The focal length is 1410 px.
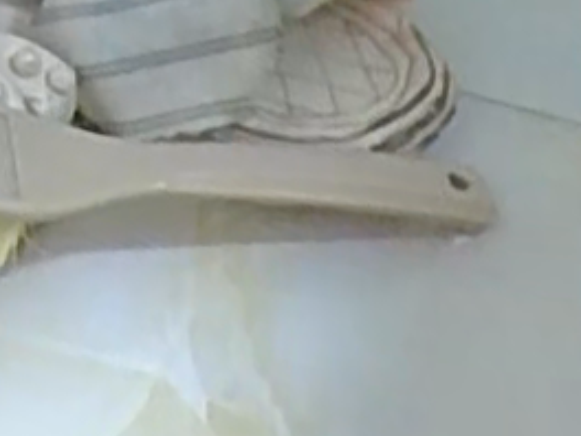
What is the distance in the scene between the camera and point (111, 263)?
418mm

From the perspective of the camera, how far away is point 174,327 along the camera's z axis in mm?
404

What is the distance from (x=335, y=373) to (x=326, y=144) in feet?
0.22

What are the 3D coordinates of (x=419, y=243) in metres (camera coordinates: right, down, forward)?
(0.038, 0.008, 0.422)

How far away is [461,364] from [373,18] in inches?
4.66

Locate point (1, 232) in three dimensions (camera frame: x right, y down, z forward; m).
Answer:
(-0.074, 0.004, 0.361)

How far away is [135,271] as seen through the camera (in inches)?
16.40

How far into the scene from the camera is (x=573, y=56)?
47.9 cm

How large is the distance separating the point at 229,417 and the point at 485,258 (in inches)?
3.66

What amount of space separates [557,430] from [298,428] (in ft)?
0.24

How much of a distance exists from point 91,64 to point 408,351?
12.4cm

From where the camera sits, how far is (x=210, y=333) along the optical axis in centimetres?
40.4

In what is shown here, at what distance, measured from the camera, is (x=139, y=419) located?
38.5 centimetres

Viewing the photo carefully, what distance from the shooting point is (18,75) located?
0.40m

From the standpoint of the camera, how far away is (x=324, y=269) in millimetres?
415

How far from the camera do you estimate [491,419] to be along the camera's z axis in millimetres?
396

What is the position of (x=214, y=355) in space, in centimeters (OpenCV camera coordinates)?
(-2.2, 3.9, 40.0)

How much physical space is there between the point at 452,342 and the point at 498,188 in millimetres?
58
